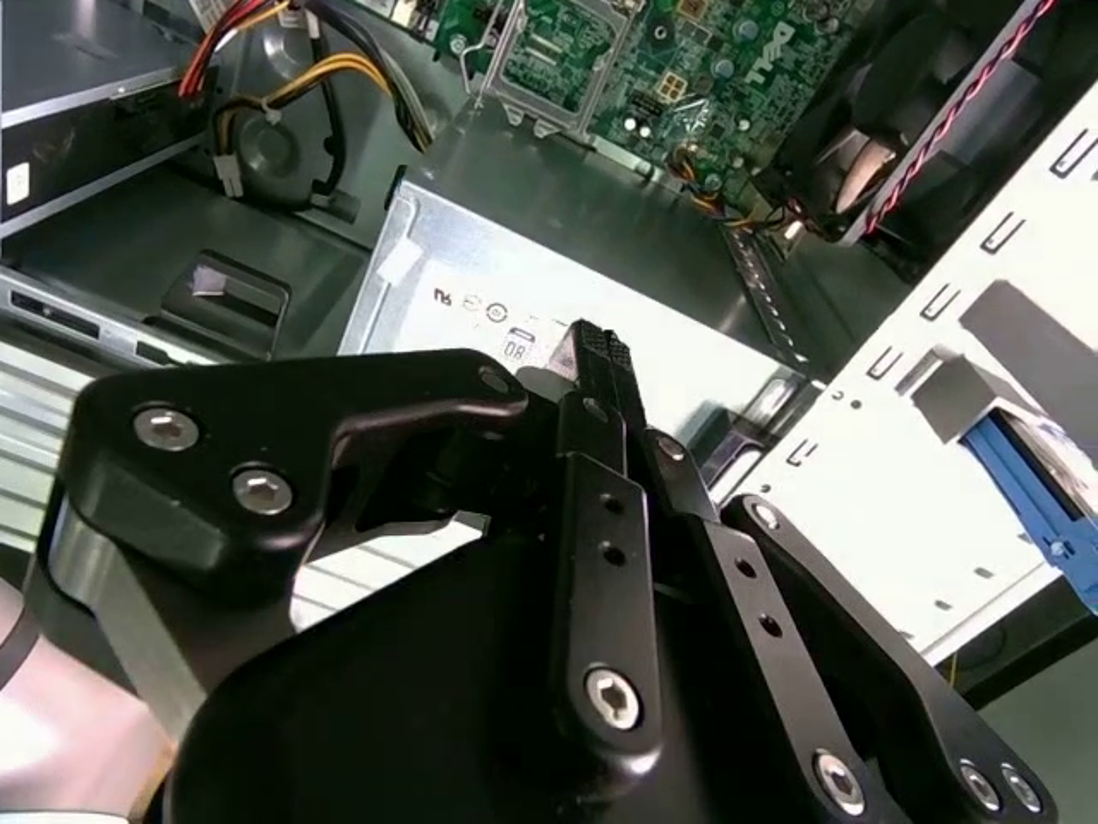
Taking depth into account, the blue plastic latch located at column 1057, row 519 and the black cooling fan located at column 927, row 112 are 8.3 inches apart.
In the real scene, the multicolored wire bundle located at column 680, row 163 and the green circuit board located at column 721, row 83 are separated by 1.5 inches, point to point.
